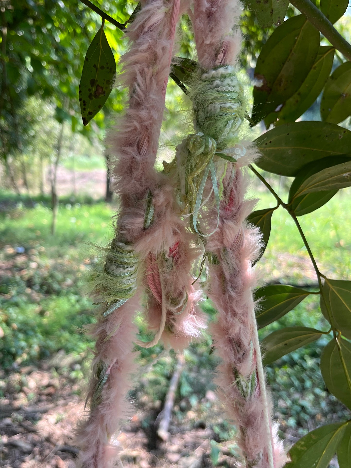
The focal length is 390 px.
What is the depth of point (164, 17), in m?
0.290
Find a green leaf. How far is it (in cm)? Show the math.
Position in the image: (283, 64)
Edge pixels: (254, 124), (306, 19)
Size in the image = sqrt((306 - 254)^2 + (124 - 19)^2) = 117 px
Physical size ≈ 13.2 cm
Distance = focal length * physical size / size in the image = 390 * 13.2 / 117 = 44.0 cm
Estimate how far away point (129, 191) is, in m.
0.301
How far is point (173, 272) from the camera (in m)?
0.325
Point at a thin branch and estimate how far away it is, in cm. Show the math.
Position in the image: (303, 238)
Edge pixels: (250, 164), (335, 335)
Size in the image = sqrt((335 - 250)^2 + (335 - 164)^2) = 191 px
Physical size ≈ 20.7 cm
Distance = focal length * physical size / size in the image = 390 * 20.7 / 191 = 42.3 cm
